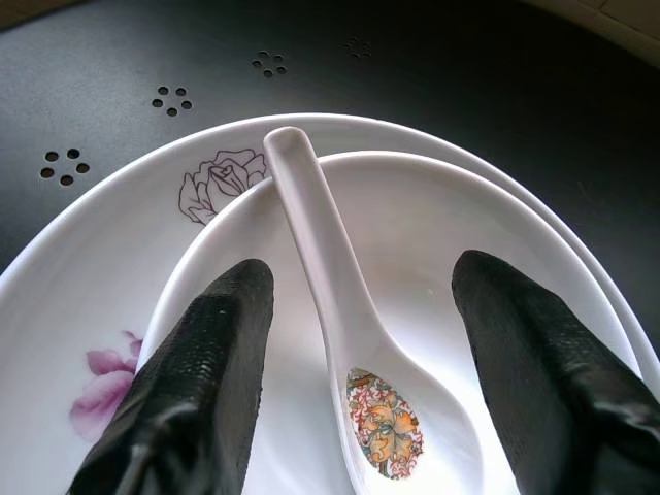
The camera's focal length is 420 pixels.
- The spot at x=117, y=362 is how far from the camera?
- 12.1 cm
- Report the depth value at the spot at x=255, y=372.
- 8.2 cm
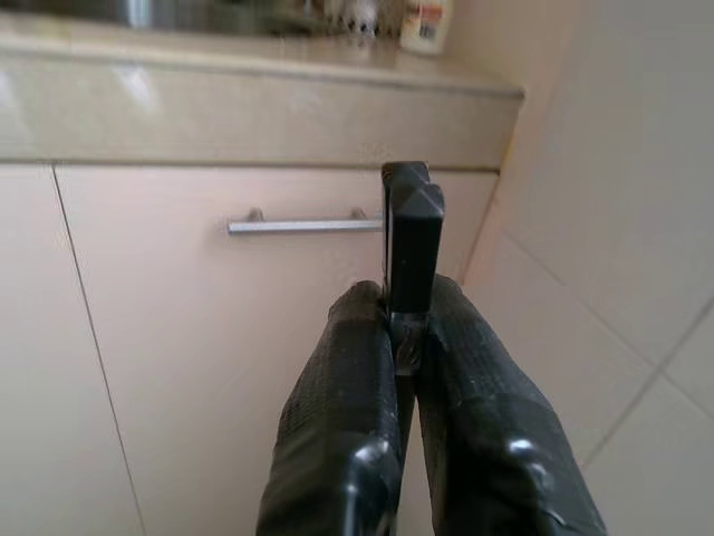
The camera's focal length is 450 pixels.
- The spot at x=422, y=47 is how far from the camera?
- 47.3 cm
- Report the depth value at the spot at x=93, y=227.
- 36.9 cm
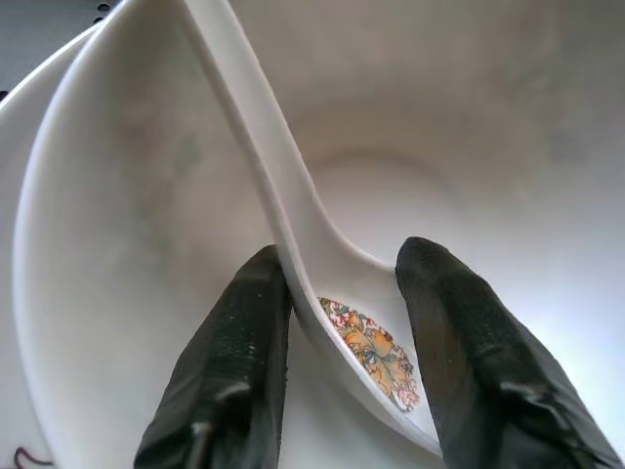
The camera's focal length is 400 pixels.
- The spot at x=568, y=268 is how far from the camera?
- 12.2 cm
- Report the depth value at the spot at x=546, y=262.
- 12.4 cm
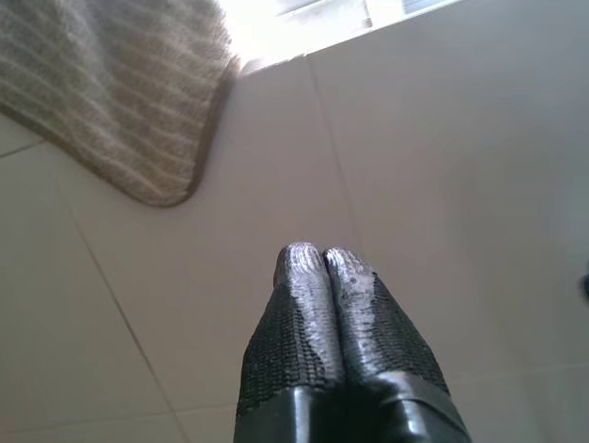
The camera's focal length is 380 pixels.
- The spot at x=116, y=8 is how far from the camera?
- 25.4 cm
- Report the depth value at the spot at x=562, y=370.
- 29.1 cm
